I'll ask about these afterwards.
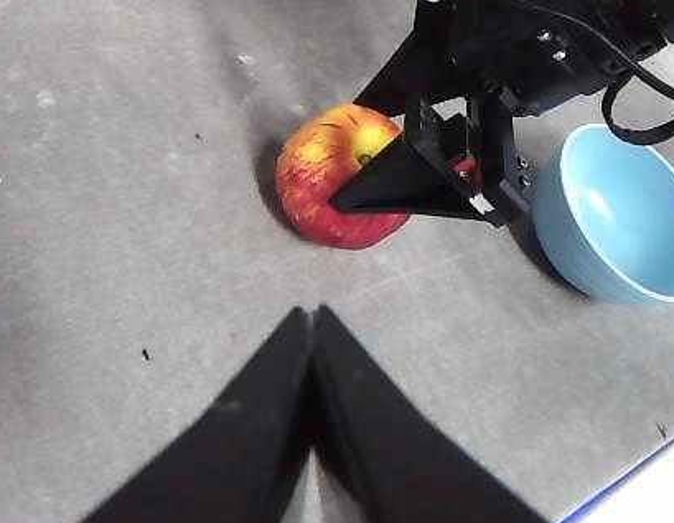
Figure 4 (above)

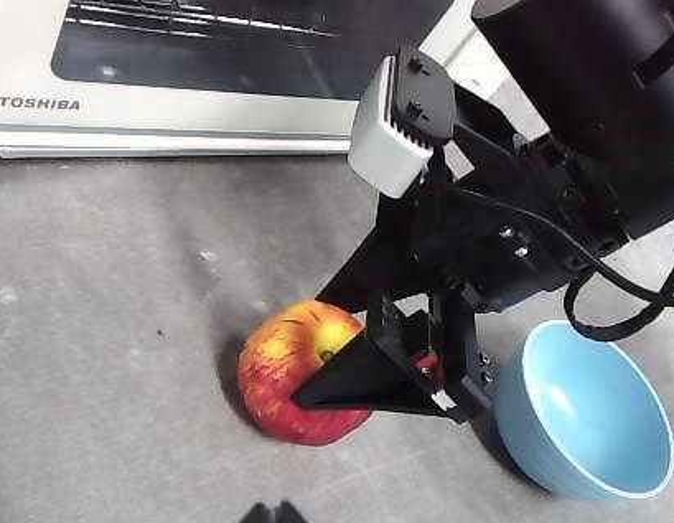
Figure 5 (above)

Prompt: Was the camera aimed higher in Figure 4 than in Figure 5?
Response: no

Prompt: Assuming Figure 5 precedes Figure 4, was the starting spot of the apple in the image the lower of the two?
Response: yes

